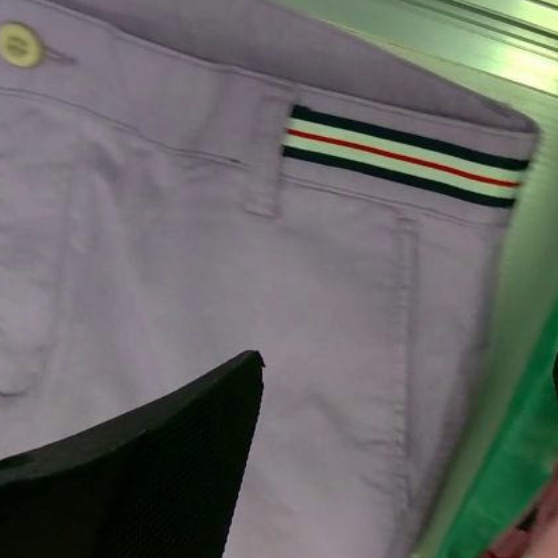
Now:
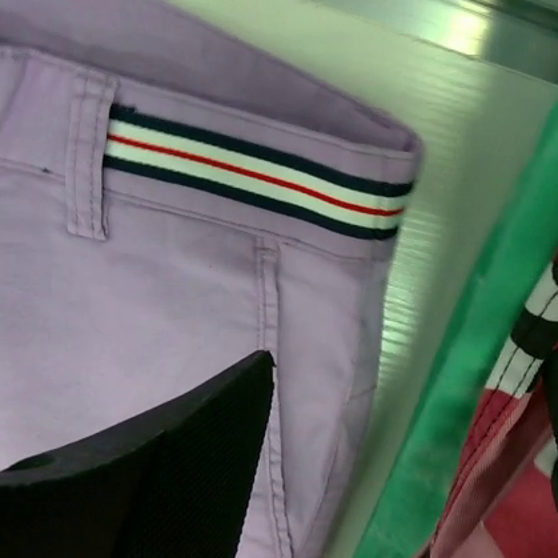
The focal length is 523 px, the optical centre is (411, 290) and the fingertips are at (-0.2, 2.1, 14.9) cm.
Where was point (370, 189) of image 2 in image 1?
[499, 164]
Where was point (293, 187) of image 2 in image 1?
[434, 166]
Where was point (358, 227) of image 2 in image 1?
[488, 196]
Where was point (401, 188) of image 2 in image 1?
[524, 163]
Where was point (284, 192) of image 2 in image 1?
[426, 171]
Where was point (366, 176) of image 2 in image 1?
[496, 153]
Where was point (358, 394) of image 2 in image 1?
[475, 347]
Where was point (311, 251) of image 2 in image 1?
[446, 220]
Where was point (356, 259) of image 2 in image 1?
[484, 224]
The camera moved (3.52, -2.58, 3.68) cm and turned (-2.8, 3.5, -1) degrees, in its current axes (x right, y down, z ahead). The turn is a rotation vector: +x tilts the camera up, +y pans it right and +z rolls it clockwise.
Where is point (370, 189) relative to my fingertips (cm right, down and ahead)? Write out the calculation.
Match in image 1: (499, 164)
Lens distortion: small
Without the rotation = (499, 164) rotated by (2.8, -3.5, 1) degrees = (470, 139)
Parallax in x = 470 - 370 = 100 px
Pixels from centre = 470 - 411 = 59 px
Depth = (focal length * move right - pixels from centre * move ahead) / parallax = (523 * 3.52 - 59 * 3.68) / 100 = (1840.96 - 217.12) / 100 = 1623.84 / 100 = 16.2 cm
Right of the camera = (x - centre x) * depth / focal length = (370 - 411) * 16.2 / 523 = -1.3 cm
Down from the camera = (y - centre y) * depth / focal length = (189 - 290) * 16.2 / 523 = -3.1 cm
From the fingertips = (right, down, depth) - fingertips = (-1.3, -3.1, 16.2) - (-0.2, 2.1, 14.9) = (-1.1, -5.2, 1.3) cm
If I closed now, would that point be between the fingertips? no
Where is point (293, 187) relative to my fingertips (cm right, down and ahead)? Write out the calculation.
Match in image 1: (434, 166)
Lens distortion: small
Without the rotation = (434, 166) rotated by (2.8, -3.5, 1) degrees = (405, 139)
Parallax in x = 405 - 293 = 112 px
Pixels from centre = 405 - 411 = -6 px
Depth = (focal length * move right - pixels from centre * move ahead) / parallax = (523 * 3.52 - (-6) * 3.68) / 112 = (1840.96 - (-22.08)) / 112 = 1863.04 / 112 = 16.6 cm
Right of the camera = (x - centre x) * depth / focal length = (293 - 411) * 16.6 / 523 = -3.7 cm
Down from the camera = (y - centre y) * depth / focal length = (187 - 290) * 16.6 / 523 = -3.3 cm
From the fingertips = (right, down, depth) - fingertips = (-3.7, -3.3, 16.6) - (-0.2, 2.1, 14.9) = (-3.5, -5.4, 1.7) cm
If I closed now, would that point be between the fingertips? no
